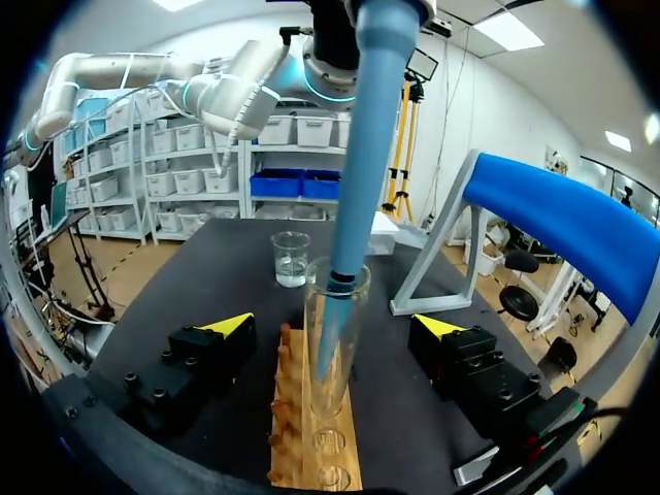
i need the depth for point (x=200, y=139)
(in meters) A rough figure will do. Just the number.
1.53
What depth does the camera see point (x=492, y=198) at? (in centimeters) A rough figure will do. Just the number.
19
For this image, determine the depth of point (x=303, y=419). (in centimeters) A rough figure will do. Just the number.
11
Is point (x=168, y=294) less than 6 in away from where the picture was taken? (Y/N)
N
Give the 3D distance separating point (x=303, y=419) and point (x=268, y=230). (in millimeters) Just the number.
524
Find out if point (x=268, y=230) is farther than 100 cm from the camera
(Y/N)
N
